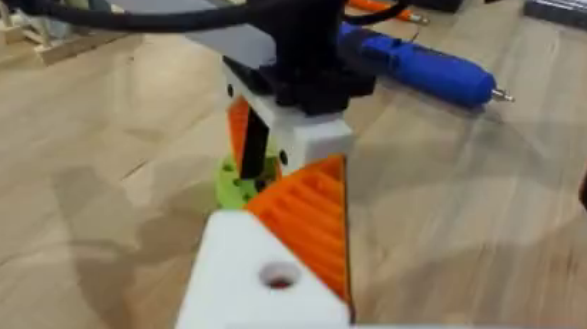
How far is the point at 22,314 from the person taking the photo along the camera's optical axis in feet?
1.075

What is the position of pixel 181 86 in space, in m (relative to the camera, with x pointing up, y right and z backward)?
(0.080, -0.113, -0.541)

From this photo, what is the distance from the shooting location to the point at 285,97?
10.89 inches

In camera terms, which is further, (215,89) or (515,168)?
(215,89)

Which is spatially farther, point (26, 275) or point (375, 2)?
point (375, 2)

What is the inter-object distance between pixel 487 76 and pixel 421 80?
0.069 m

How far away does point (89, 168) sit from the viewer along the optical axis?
0.434 m

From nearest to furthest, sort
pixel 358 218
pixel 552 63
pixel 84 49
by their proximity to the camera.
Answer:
1. pixel 358 218
2. pixel 84 49
3. pixel 552 63

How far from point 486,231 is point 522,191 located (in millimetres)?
68

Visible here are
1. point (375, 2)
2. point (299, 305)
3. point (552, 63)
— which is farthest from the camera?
point (375, 2)

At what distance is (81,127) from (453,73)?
0.357 meters

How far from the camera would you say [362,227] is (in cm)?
39.4

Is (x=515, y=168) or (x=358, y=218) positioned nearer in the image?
(x=358, y=218)

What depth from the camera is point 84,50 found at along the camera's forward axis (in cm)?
58.7

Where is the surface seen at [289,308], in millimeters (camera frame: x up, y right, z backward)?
(-34, -1, -125)

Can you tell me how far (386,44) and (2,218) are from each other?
0.392 meters

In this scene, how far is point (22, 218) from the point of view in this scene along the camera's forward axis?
1.272 feet

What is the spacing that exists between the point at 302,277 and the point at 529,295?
10.89 inches

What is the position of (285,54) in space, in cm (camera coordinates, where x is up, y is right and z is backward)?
(5.9, -0.4, -28.1)

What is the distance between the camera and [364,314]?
0.333 meters

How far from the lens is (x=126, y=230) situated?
38.4 centimetres

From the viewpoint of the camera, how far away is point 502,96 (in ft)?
1.781

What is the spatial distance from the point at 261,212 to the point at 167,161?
0.299 metres
